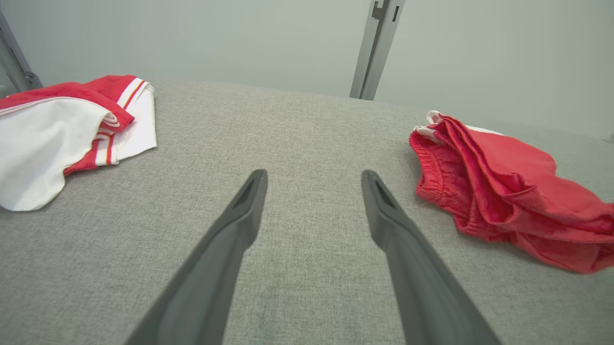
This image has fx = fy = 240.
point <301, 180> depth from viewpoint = 0.226 meters.
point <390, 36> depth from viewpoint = 0.606 meters.
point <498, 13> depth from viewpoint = 0.564 meters.
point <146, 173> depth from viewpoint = 0.213 meters.
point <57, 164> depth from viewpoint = 0.194 meters.
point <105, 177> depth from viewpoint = 0.205 meters.
